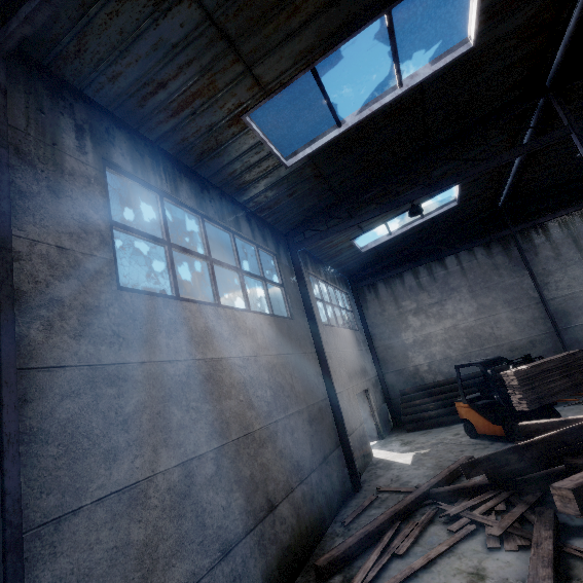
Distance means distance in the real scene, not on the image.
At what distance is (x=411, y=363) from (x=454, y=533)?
11277mm

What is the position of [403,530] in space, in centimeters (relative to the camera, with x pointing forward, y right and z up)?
(601, 209, -445)

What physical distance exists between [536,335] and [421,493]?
439 inches

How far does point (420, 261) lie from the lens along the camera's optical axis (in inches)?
659

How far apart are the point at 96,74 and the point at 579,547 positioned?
940cm

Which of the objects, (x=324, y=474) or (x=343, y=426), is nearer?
(x=324, y=474)

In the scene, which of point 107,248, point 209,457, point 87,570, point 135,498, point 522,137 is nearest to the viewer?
point 87,570

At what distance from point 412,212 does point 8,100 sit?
8862 millimetres

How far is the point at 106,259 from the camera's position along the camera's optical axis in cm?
429

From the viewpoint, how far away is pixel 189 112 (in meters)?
5.83

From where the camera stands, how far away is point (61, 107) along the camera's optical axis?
14.7 feet

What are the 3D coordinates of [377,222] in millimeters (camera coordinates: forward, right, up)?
(12766, 3373, 2652)

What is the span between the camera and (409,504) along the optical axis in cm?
670

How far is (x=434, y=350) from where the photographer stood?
629 inches

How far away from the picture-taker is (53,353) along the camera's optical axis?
3332mm

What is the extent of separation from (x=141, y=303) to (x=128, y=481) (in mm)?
2155

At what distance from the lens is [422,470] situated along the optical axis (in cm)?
898

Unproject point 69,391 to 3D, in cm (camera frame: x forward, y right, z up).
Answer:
(333, -223, -101)

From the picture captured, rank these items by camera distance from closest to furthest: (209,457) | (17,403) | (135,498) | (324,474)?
(17,403)
(135,498)
(209,457)
(324,474)

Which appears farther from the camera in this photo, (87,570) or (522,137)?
(522,137)

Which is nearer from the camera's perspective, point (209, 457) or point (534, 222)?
point (209, 457)

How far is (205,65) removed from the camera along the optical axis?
5186 millimetres

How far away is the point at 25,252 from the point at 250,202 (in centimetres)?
595
